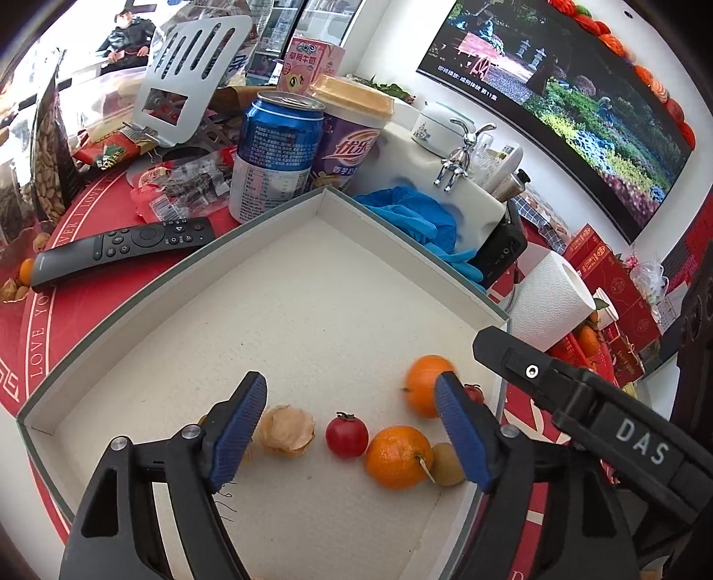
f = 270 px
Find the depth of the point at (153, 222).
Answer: About 17.3cm.
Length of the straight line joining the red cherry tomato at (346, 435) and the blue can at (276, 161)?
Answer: About 17.9cm.
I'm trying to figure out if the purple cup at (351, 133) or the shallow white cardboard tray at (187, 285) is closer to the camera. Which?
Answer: The shallow white cardboard tray.
